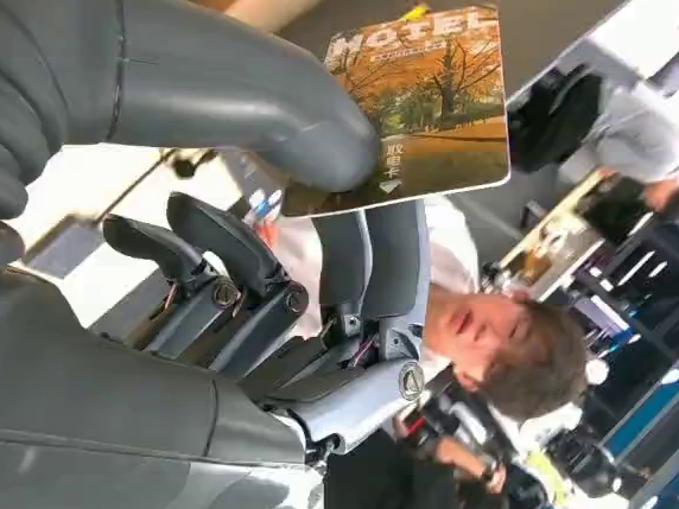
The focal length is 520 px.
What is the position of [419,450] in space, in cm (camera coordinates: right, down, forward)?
(31.8, 77.2, 198.3)

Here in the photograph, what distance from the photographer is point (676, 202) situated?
2.35 meters

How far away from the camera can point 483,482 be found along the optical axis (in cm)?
195.3

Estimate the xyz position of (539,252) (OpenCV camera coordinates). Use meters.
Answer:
(1.087, -0.014, 2.713)

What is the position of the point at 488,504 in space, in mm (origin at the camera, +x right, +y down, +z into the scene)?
(575, 966, 1908)

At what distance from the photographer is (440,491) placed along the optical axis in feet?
6.13

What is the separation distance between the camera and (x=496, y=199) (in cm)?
276.9

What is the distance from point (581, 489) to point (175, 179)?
1.82m

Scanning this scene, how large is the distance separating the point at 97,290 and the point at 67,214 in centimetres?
13.3

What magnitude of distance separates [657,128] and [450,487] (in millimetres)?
1701

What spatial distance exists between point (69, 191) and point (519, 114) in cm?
249.0

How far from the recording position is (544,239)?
2.66 metres

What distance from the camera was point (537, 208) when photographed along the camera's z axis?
8.860 ft

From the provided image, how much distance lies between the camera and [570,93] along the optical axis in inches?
91.59

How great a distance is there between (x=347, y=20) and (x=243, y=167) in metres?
0.22

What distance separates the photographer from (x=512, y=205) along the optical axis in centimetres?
275.2

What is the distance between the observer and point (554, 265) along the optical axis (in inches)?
113.24

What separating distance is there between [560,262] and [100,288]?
2.73m
